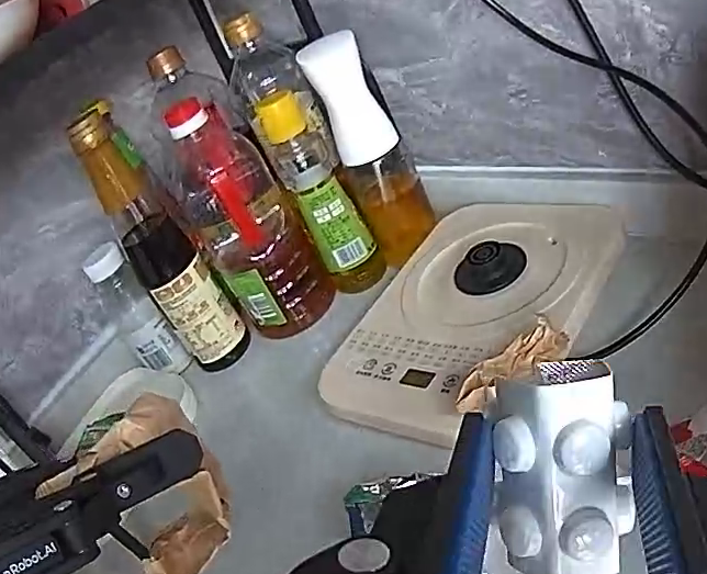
lens-to-surface at column 52, row 519 distance: 18.0 cm
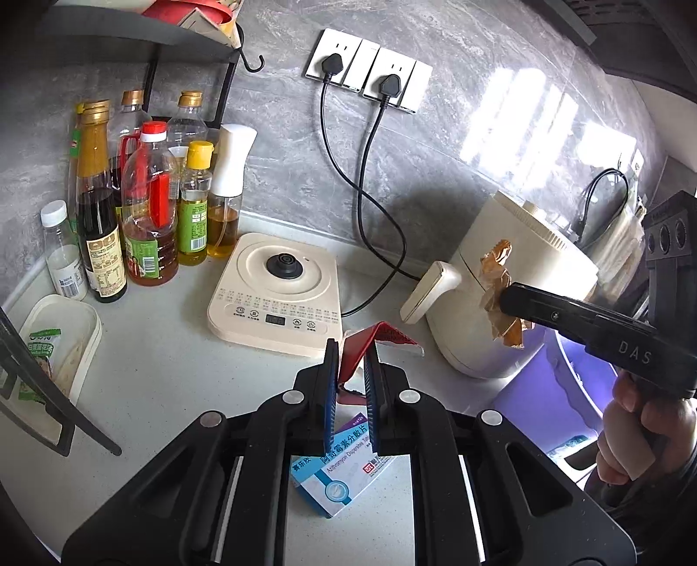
lens-to-surface at column 398, row 107 distance: 33.9 cm
